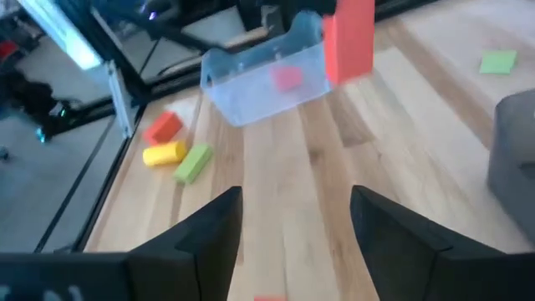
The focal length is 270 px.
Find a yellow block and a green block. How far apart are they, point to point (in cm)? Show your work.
Yellow block: at (165, 154), depth ≈ 40.2 cm
Green block: at (196, 160), depth ≈ 38.0 cm
Offset in the image plane ≈ 5.2 cm
Depth offset = 40.2 - 38.0 = 2.2 cm
Distance = √(offset in the image plane² + depth offset²) = √(5.2² + 2.2²) = 5.6 cm
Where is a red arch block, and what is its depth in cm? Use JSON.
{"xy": [338, 22], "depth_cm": 16.7}
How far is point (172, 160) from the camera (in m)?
0.41
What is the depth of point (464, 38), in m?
0.39
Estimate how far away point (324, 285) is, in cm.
23.0
